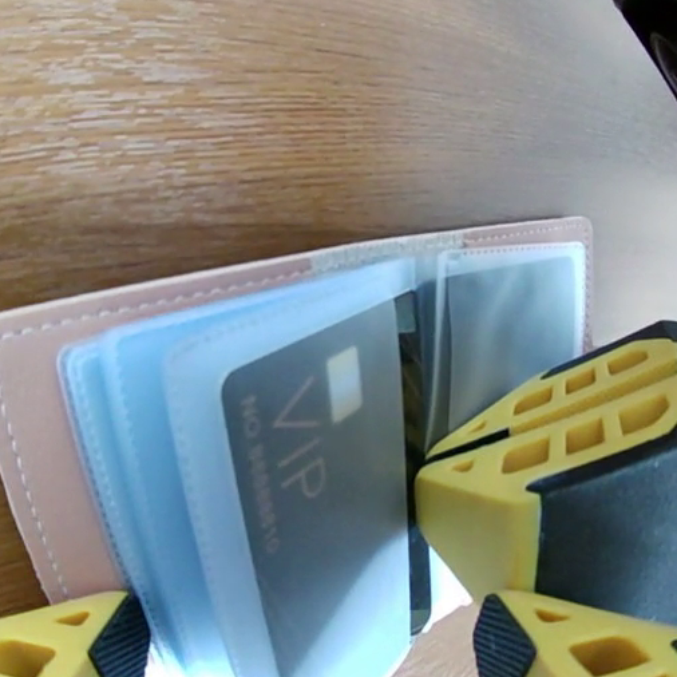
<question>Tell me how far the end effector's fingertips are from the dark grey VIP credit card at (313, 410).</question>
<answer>About 3.7 cm from the dark grey VIP credit card at (313, 410).</answer>
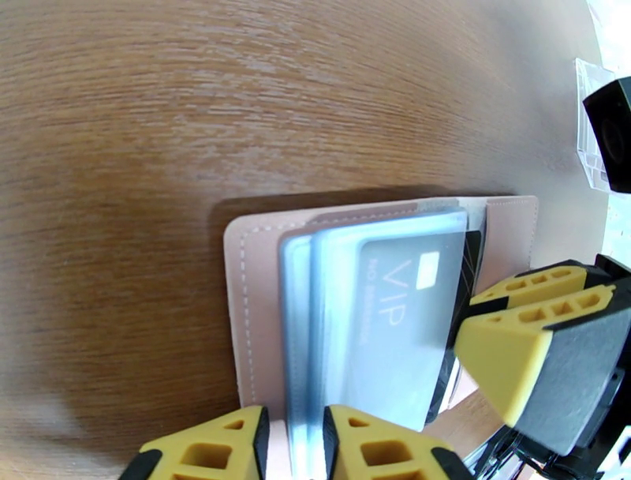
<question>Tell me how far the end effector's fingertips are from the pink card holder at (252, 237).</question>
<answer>About 5.5 cm from the pink card holder at (252, 237).</answer>
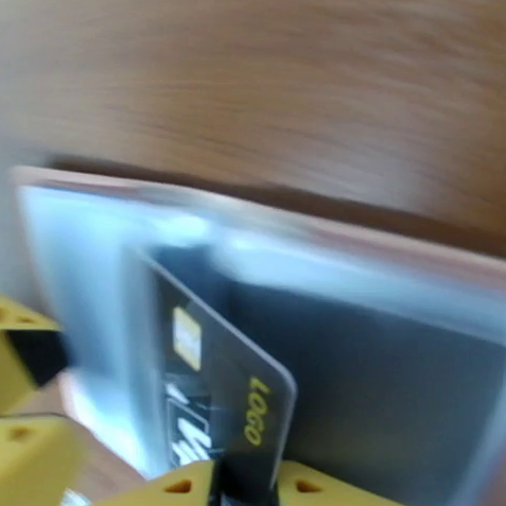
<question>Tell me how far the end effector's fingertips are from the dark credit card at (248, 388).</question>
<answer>About 2.7 cm from the dark credit card at (248, 388).</answer>
